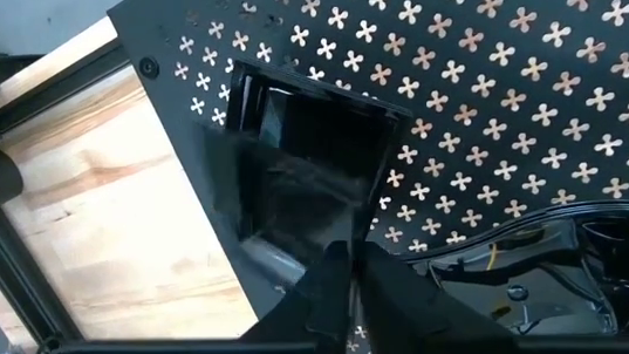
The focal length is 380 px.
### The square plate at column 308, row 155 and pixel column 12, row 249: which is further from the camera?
pixel column 12, row 249

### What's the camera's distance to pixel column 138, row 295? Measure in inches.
18.7 inches

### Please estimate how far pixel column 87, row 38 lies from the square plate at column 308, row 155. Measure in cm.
32.5 centimeters

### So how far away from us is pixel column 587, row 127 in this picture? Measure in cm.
12.4 centimeters

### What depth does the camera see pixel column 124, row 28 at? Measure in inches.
6.6 inches

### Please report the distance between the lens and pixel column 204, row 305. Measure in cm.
44.2 centimeters

